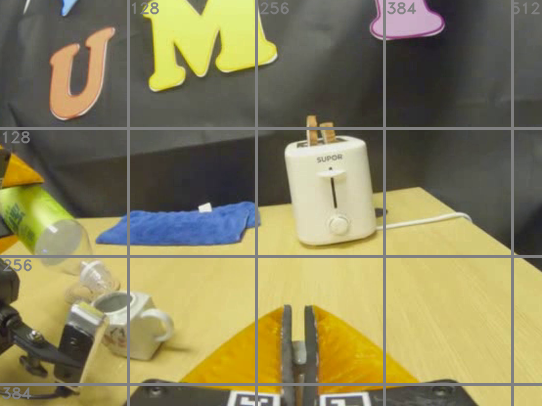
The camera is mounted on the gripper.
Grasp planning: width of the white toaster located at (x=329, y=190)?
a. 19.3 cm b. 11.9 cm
b
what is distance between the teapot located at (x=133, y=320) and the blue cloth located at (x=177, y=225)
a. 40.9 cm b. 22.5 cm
a
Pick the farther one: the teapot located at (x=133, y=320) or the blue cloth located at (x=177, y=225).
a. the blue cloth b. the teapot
a
